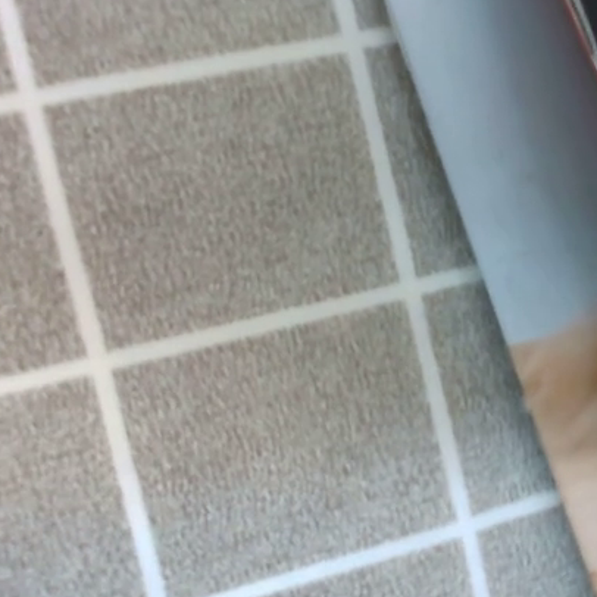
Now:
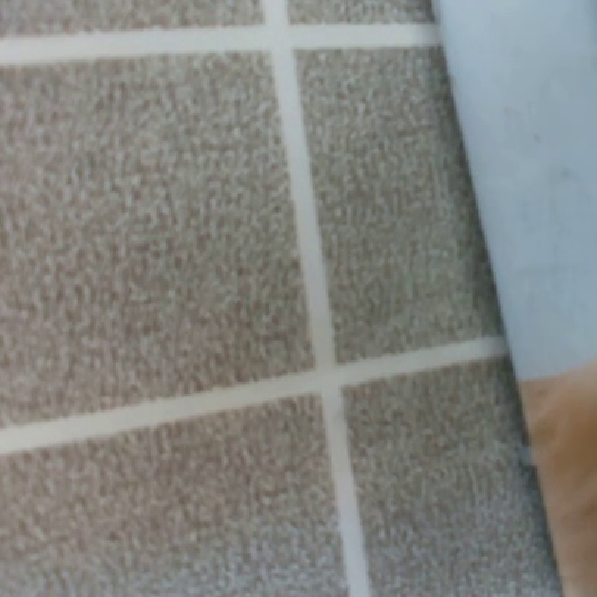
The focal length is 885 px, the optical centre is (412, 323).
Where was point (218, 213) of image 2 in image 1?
[321, 175]
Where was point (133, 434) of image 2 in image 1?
[276, 334]
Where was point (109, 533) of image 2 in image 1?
[266, 403]
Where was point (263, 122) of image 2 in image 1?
[348, 106]
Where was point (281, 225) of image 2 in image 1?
[367, 179]
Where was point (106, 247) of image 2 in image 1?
[247, 205]
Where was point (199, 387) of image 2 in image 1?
[318, 299]
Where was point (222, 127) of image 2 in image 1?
[319, 112]
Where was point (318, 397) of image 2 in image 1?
[404, 303]
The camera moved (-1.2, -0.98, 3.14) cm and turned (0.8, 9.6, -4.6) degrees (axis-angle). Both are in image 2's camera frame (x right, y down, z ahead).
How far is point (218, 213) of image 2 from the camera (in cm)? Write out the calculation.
Same point in image 1: (321, 175)
Lens distortion: small
With the camera's turn undone = (321, 175) rotated by (-0.8, -9.6, 4.6) degrees = (180, 170)
Shift in y = 170 - 213 = -43 px
Pixels from centre = 170 - 323 = -153 px
Depth = (focal length · move down - pixels from centre · move ahead) / shift = (885 · (-0.98) - (-153) · 3.14) / (-43) = (-867.3 - (-480.42)) / (-43) = -386.88 / (-43) = 9.0 cm
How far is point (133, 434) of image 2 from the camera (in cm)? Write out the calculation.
Same point in image 1: (276, 334)
Lens distortion: small
With the camera's turn undone = (276, 334) rotated by (-0.8, -9.6, 4.6) degrees = (118, 330)
Shift in y = 330 - 434 = -104 px
Pixels from centre = 330 - 323 = 7 px
Depth = (focal length · move down - pixels from centre · move ahead) / shift = (885 · (-0.98) - 7 · 3.14) / (-104) = (-867.3 - 21.98) / (-104) = -889.28 / (-104) = 8.6 cm
